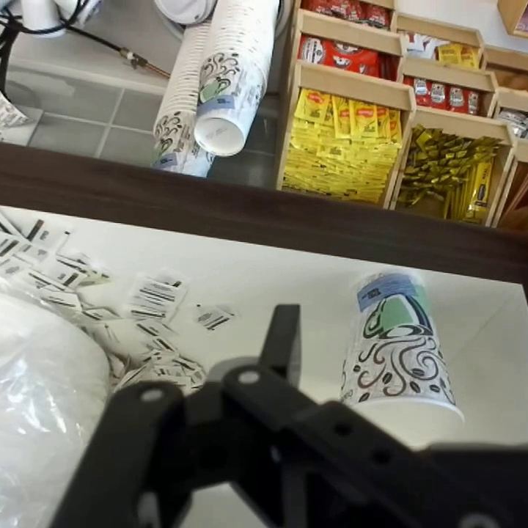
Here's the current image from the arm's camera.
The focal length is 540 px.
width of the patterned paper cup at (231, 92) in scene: 2.8 inches
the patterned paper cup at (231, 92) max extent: 5.1 inches
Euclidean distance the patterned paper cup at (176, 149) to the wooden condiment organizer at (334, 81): 8.8 inches
